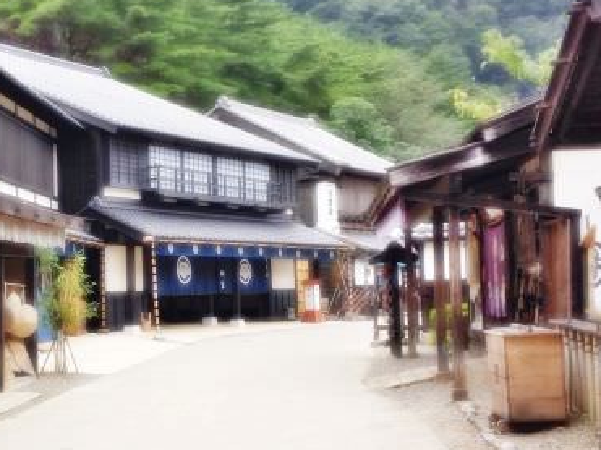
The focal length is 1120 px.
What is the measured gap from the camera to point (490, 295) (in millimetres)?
20955

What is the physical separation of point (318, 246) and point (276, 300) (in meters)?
2.62

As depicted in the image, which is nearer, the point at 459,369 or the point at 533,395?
the point at 533,395

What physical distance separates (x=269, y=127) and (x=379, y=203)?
28063mm

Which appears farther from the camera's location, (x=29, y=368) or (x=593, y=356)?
(x=29, y=368)

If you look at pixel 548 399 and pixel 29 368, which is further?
pixel 29 368

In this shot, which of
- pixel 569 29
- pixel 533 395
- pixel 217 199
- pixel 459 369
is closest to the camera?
pixel 569 29

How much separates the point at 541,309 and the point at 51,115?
46.6 ft

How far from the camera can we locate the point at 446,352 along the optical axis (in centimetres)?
1796

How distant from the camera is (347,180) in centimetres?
4689

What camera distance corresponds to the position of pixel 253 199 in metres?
38.4

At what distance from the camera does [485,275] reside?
70.6ft

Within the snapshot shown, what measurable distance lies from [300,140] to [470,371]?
28.7 metres

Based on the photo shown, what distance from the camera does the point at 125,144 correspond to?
32746mm

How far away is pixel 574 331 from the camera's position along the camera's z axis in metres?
12.1

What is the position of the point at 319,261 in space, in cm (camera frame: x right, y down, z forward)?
(73, 137, 4209)

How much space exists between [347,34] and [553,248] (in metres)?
58.3

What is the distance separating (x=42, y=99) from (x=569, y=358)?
14.6 metres

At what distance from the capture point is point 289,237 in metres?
37.7

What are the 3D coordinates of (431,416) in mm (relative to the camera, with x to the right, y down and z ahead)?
(1516, 2218, 12967)

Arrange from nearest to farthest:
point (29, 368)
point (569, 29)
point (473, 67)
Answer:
point (569, 29) < point (29, 368) < point (473, 67)

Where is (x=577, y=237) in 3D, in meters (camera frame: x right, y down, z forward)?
(3.51, 0.15, 14.27)

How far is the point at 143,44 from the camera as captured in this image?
160 ft
